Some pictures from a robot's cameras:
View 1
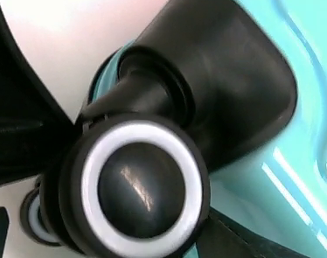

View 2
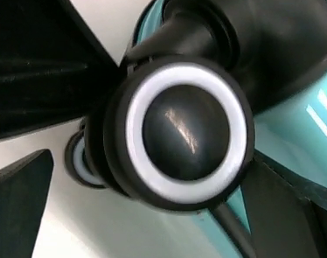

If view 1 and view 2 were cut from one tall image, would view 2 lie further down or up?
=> down
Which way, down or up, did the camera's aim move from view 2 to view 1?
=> up
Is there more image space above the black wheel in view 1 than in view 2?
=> yes
